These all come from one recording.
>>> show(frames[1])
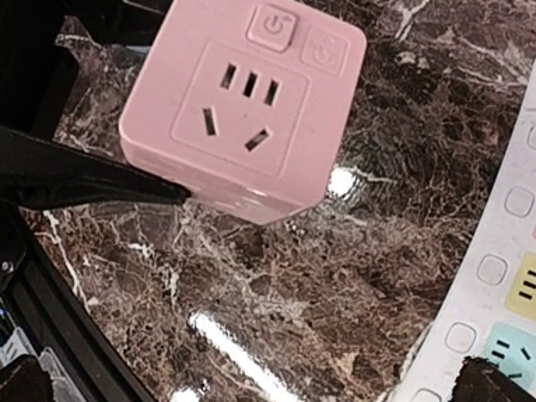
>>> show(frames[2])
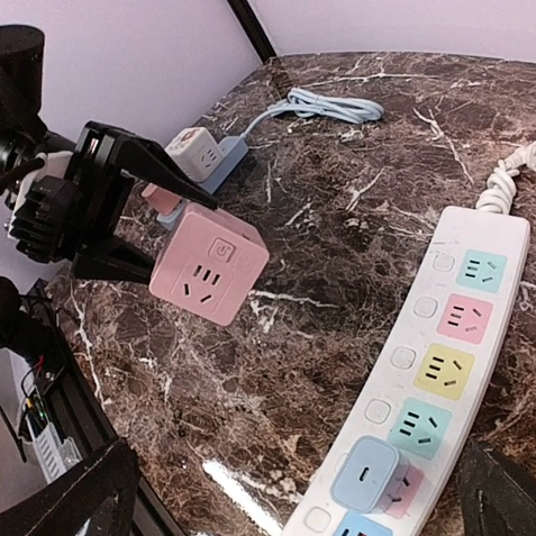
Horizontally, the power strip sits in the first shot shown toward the right.
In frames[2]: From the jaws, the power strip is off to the right as seen in the photo.
